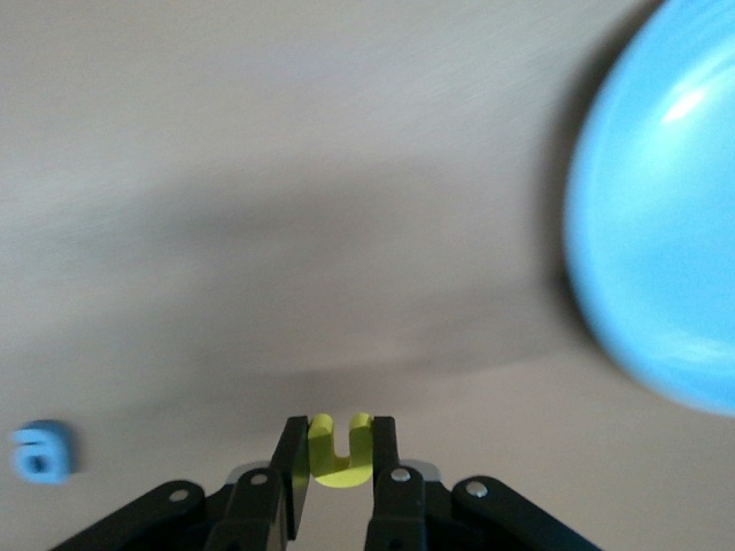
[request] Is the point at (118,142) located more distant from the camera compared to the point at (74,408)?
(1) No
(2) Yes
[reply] (1)
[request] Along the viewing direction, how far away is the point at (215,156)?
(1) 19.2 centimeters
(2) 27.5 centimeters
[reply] (1)
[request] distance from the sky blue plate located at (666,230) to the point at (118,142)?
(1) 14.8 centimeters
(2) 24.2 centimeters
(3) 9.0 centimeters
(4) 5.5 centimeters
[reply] (2)
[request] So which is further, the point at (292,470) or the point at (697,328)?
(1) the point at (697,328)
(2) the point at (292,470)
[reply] (1)
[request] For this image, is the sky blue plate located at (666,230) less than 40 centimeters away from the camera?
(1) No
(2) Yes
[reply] (2)
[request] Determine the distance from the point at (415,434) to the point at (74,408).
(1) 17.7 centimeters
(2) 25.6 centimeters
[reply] (1)
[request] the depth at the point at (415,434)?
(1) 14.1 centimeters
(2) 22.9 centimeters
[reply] (2)
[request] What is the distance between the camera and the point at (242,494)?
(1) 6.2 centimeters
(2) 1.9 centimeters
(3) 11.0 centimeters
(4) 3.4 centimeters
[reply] (3)
